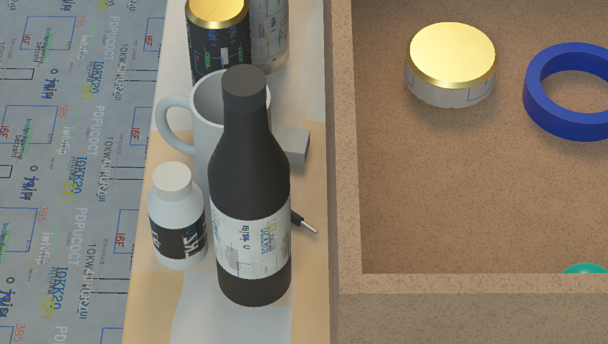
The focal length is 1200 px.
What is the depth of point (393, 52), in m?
1.13
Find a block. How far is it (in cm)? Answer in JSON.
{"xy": [294, 143], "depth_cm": 104.5}
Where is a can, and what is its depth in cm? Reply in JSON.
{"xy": [450, 65], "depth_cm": 107.4}
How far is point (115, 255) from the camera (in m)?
2.11
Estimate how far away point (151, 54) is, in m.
2.43
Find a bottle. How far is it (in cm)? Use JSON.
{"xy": [249, 196], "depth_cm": 84.8}
